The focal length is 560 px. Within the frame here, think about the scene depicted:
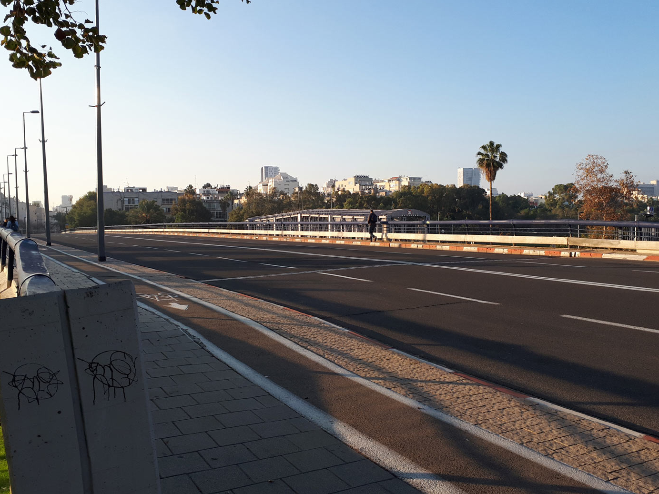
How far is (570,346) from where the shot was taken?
772cm

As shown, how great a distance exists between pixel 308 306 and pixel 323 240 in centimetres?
2553

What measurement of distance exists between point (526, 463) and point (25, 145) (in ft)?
173

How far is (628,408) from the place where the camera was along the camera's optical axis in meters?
5.43

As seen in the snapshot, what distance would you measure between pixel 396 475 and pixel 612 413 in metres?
2.58

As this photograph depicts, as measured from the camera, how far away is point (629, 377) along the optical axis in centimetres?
631

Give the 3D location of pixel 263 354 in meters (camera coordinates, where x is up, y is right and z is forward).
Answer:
(-1.38, -0.85, 7.20)

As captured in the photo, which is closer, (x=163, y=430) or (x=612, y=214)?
(x=163, y=430)

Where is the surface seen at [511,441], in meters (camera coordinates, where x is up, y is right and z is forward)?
(-1.56, 1.45, 4.51)

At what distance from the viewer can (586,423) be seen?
4.95m

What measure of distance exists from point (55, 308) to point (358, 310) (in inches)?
333

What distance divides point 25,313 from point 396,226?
3125cm

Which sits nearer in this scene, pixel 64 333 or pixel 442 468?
pixel 64 333

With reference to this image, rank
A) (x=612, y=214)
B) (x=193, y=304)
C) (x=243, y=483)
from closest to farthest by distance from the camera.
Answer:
(x=243, y=483)
(x=193, y=304)
(x=612, y=214)

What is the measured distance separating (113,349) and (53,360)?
27 cm

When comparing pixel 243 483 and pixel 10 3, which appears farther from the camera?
pixel 10 3

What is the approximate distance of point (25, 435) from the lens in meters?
2.51

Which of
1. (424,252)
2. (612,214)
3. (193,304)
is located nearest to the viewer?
(193,304)

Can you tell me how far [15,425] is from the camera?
2.48 m

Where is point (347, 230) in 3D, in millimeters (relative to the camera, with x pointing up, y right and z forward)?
(1087, 1215, 37761)

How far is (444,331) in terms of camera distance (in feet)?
28.8

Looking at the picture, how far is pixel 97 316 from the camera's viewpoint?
2690mm

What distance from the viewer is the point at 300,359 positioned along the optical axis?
6950mm
